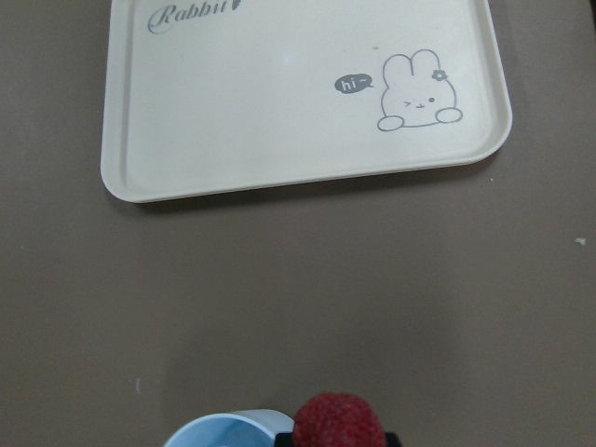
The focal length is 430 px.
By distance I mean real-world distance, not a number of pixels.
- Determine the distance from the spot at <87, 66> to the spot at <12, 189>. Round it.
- It's about 13 centimetres.
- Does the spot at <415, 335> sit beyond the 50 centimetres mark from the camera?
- No.
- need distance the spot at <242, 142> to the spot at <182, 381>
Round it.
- Best guess: 18 centimetres.
